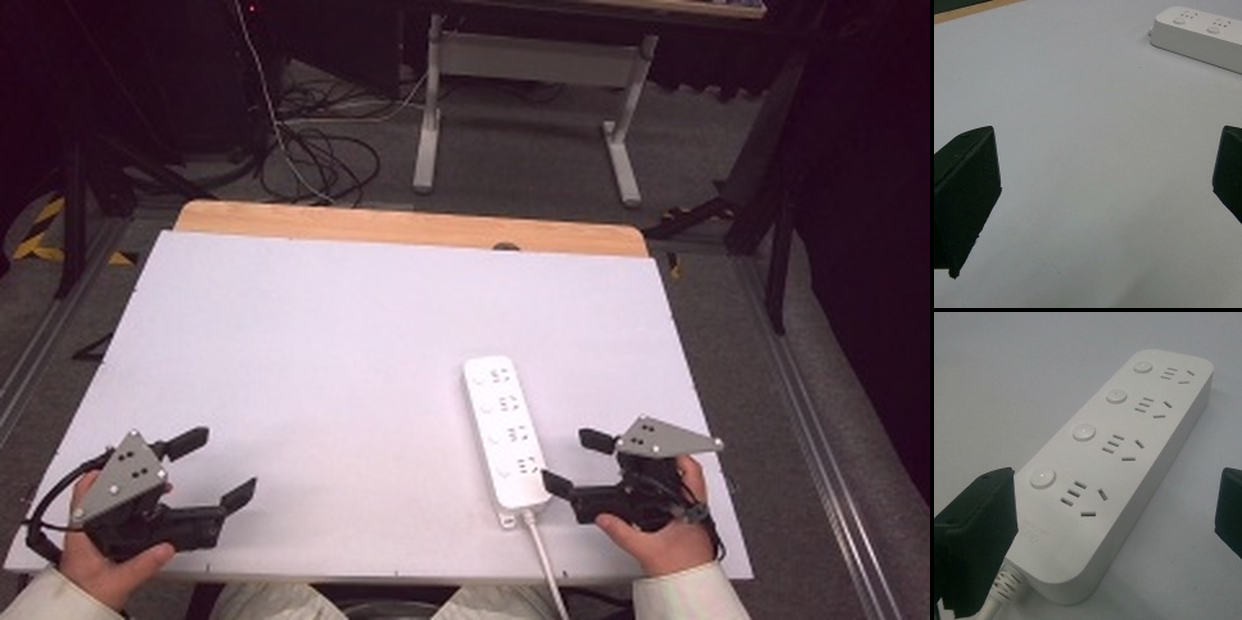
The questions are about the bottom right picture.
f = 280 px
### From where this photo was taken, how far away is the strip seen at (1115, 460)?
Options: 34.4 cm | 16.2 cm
16.2 cm

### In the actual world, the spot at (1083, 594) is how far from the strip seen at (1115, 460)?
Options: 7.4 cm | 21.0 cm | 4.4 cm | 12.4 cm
7.4 cm

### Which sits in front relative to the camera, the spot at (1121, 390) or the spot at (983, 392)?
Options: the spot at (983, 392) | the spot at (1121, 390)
the spot at (1121, 390)

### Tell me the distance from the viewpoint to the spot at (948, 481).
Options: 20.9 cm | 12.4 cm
20.9 cm

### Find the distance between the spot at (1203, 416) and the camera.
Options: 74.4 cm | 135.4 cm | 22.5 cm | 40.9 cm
22.5 cm

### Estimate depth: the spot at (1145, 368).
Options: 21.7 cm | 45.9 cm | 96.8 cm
21.7 cm

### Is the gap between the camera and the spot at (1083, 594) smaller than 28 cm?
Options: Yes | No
Yes

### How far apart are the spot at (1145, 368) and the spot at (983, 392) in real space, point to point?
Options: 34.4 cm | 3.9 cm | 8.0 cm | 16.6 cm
16.6 cm

